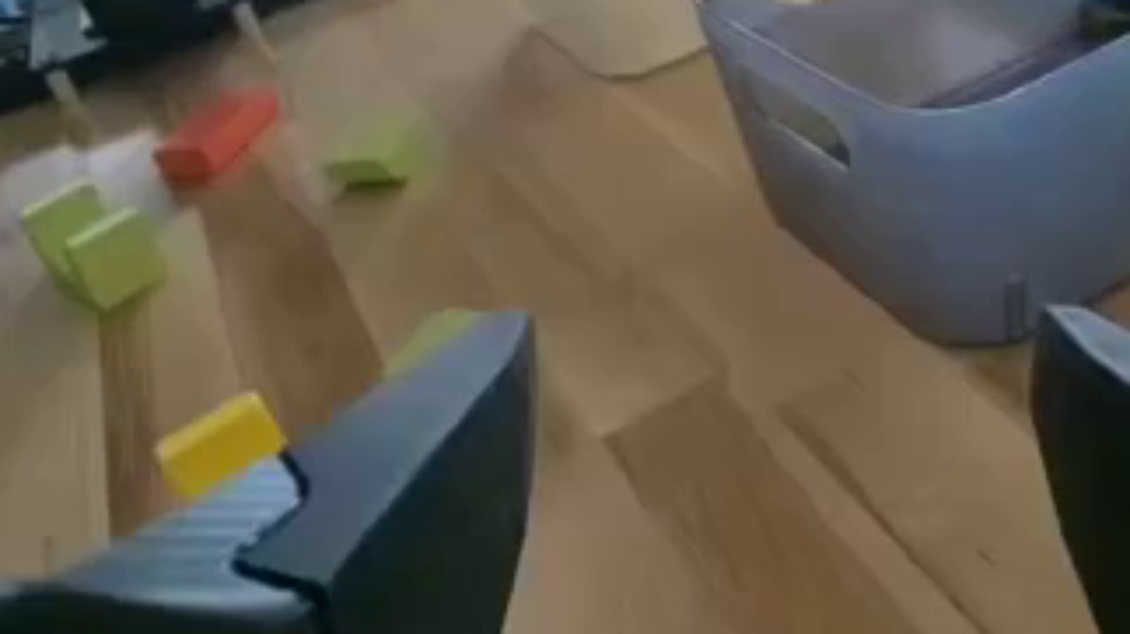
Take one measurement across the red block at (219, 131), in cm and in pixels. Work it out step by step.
Real size ≈ 6.0 cm
Opposite edges: (170, 181), (259, 92)
Apparent size = √((259 - 170)² + (181 - 92)²) = 126 px
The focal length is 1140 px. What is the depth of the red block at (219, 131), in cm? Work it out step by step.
Distance from the camera = focal length · real size / apparent size = 1140 · 6.0 / 126 = 54.3 cm
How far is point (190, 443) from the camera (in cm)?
30.8
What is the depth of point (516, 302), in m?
0.385
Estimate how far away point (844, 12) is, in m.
0.406
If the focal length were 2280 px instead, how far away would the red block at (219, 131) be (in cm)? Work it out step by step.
Distance from the camera = focal length · real size / apparent size = 2280 · 6.0 / 126 = 108.6 cm
